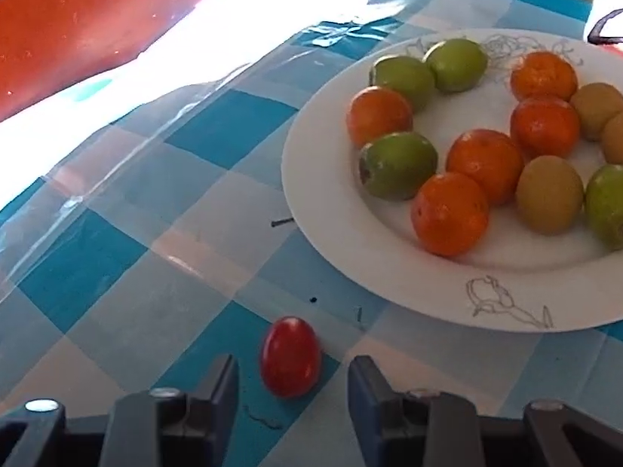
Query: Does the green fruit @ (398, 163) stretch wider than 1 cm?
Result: Yes.
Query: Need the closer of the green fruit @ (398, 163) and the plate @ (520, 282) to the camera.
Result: Closer: the plate
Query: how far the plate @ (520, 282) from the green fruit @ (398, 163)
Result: Close to 0.068 m.
